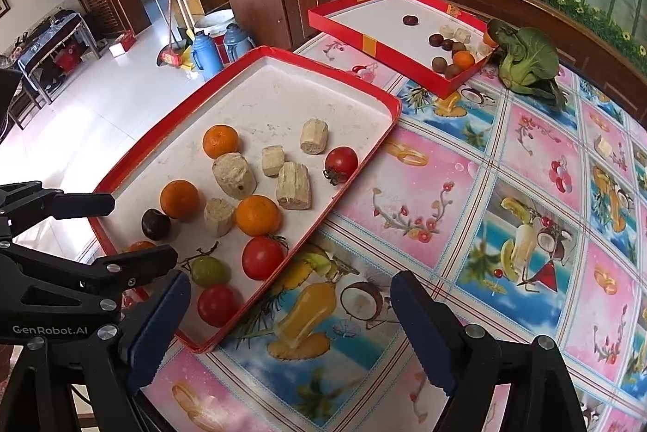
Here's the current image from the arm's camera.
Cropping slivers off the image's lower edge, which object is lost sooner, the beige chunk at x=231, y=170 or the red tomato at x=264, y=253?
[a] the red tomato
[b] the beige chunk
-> a
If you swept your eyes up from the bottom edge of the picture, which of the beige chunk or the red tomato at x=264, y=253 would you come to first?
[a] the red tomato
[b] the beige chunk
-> a
